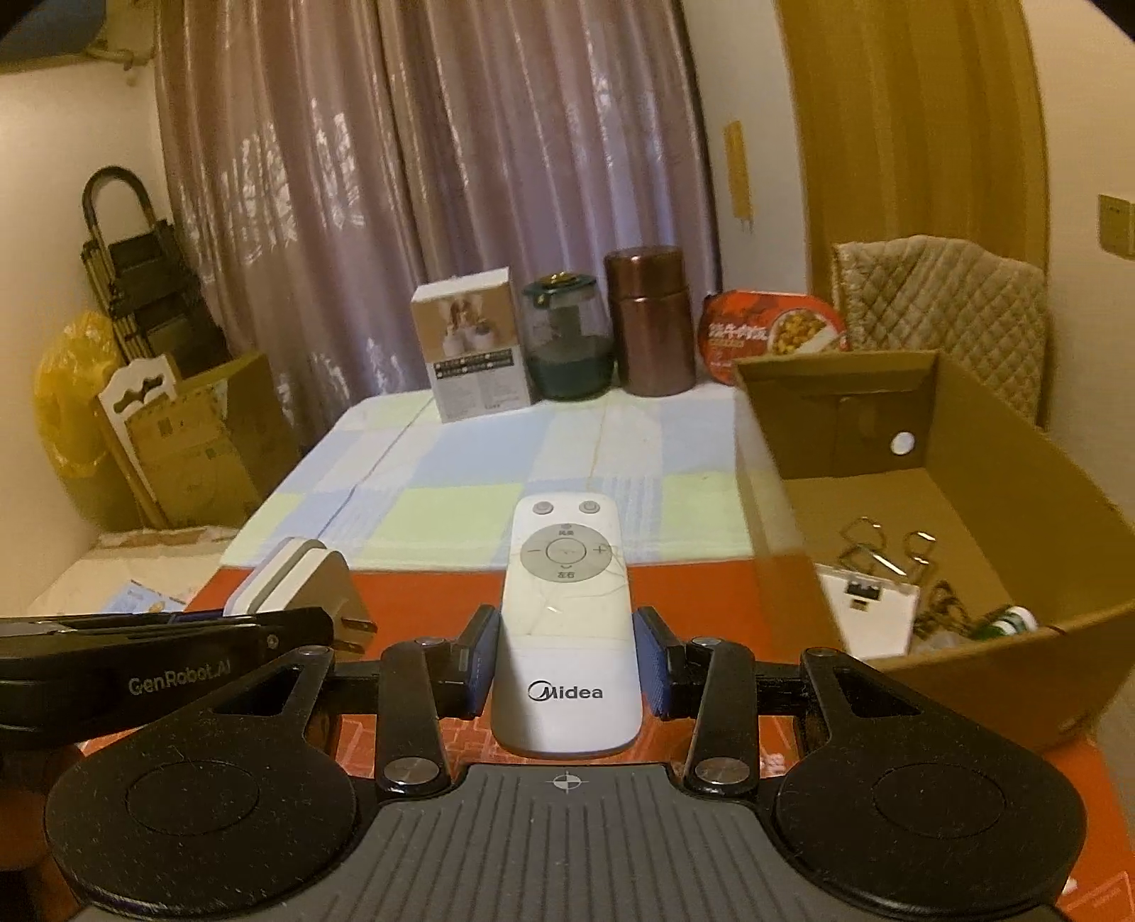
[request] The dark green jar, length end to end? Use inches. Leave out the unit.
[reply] 7.0
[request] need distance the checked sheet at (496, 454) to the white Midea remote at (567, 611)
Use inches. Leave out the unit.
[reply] 20.0
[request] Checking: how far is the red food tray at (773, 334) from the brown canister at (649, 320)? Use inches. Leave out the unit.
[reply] 6.5
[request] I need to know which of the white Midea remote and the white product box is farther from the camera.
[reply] white product box
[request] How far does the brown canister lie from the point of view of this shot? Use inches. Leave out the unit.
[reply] 25.9
